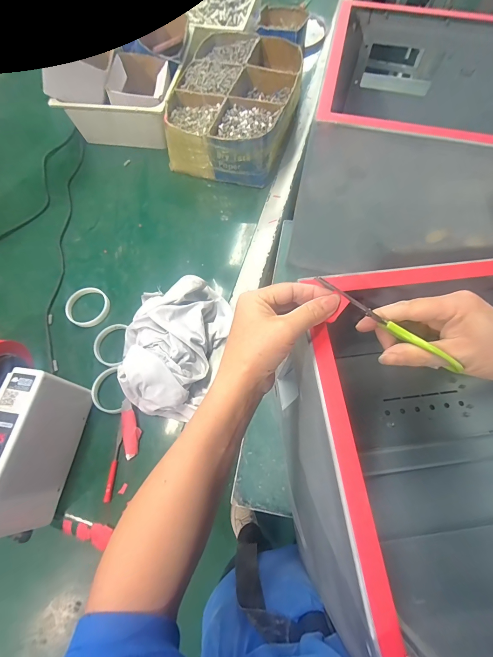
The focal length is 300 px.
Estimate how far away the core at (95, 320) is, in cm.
61.1
